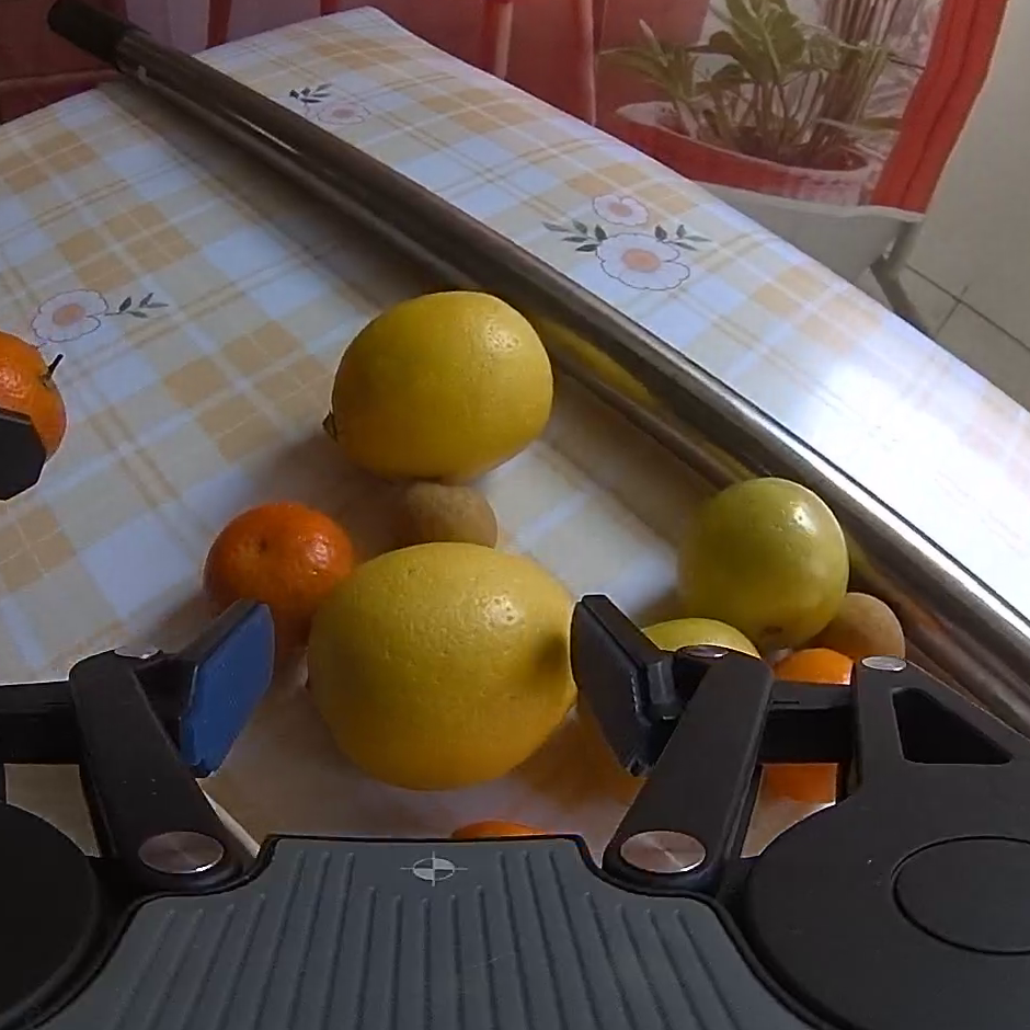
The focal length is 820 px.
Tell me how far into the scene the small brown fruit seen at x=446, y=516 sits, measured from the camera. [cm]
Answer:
About 21.4 cm
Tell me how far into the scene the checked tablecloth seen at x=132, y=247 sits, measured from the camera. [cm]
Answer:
About 32.6 cm
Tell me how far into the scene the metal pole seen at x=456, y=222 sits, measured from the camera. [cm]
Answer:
About 29.7 cm
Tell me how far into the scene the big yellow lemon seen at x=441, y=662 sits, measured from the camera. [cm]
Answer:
About 15.4 cm
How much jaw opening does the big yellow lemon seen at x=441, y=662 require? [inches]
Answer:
About 2.3 in
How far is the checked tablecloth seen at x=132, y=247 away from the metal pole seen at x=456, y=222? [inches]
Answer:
About 5.5 in
